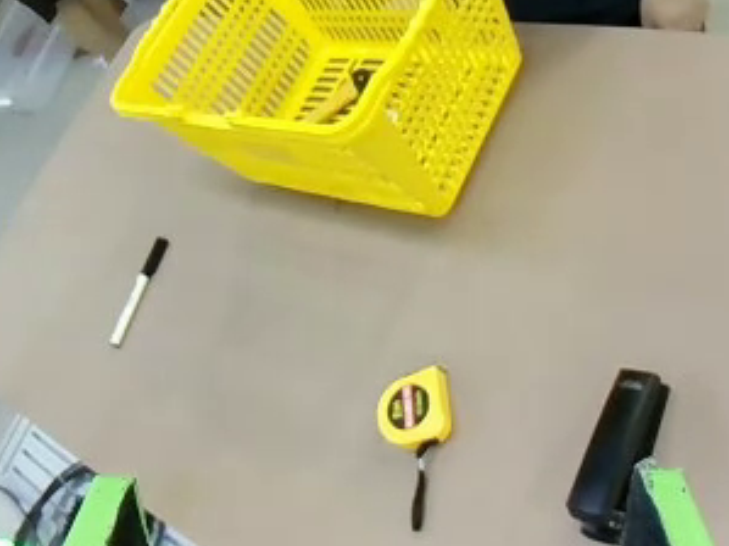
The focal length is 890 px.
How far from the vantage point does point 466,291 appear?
743 millimetres

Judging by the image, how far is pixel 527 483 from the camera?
632 millimetres

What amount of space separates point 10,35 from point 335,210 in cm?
316.6

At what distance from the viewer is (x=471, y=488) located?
65.6cm

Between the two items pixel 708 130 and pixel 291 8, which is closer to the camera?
pixel 708 130

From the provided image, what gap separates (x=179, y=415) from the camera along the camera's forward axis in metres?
0.871

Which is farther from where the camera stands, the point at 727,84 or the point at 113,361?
the point at 113,361

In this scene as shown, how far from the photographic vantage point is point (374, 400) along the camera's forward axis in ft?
2.439

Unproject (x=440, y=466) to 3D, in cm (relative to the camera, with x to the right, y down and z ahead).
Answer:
(5.8, 15.1, 67.8)

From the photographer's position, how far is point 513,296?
716 mm

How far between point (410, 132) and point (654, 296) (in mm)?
233

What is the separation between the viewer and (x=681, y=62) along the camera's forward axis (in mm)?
718

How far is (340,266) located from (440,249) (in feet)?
0.361

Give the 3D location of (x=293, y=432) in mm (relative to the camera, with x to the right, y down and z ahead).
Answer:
(-62, 142, 777)

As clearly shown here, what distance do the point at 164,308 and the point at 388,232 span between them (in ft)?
0.952

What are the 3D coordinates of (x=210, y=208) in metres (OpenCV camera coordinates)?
(-0.173, -0.072, 0.990)

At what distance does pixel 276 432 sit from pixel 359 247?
18.9 centimetres

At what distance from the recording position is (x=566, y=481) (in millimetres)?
612

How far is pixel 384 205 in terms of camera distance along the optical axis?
0.815m

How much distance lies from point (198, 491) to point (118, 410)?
0.173 meters

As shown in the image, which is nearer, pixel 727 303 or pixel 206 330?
pixel 727 303
